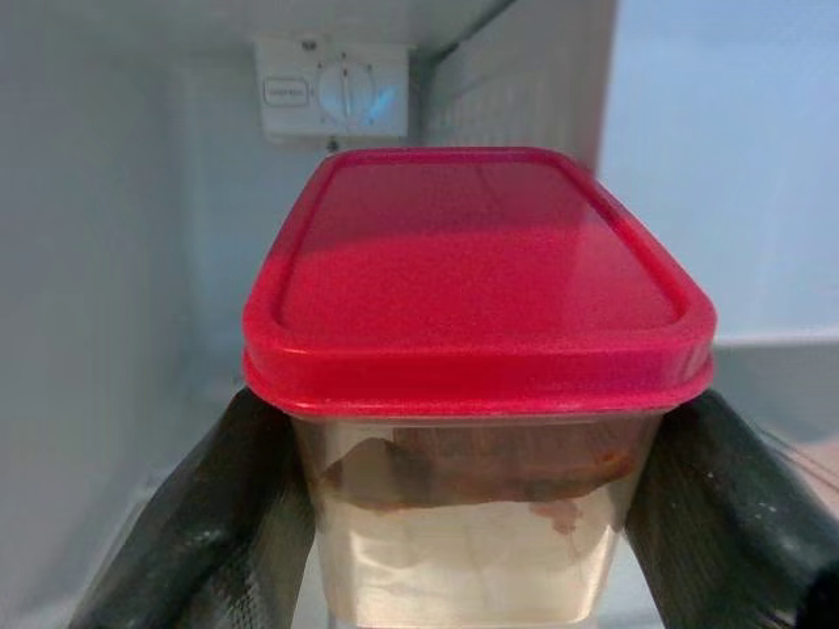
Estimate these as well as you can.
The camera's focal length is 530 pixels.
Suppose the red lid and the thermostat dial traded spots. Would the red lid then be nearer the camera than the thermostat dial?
no
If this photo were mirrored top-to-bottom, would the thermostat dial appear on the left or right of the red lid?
left
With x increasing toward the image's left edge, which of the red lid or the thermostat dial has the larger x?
the thermostat dial
